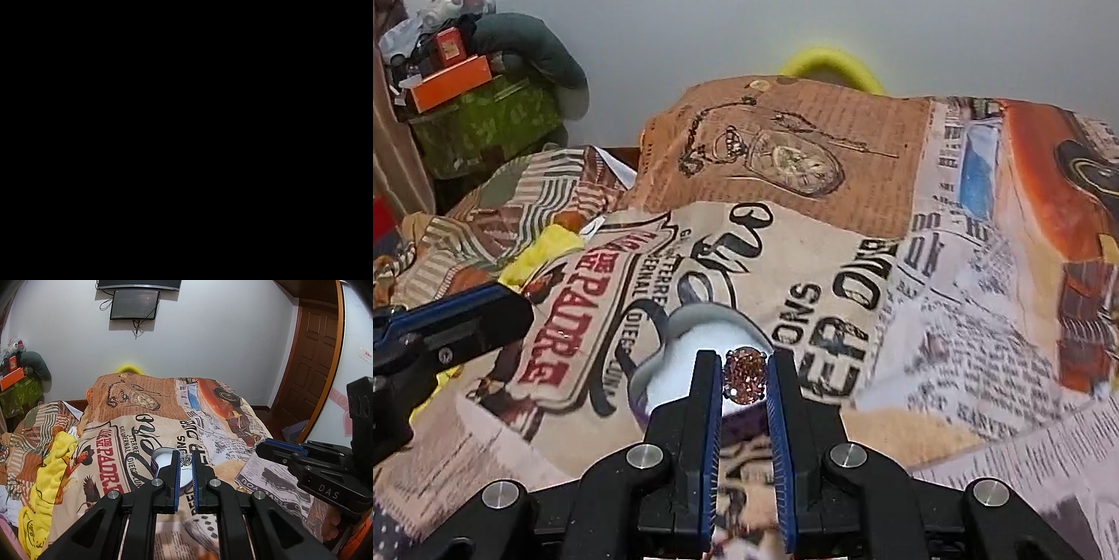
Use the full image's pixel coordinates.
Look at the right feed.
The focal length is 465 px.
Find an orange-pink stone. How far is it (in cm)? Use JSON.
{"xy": [747, 376], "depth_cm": 12.6}
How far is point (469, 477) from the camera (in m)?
0.233
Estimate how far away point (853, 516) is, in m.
0.068
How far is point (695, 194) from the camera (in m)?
0.529
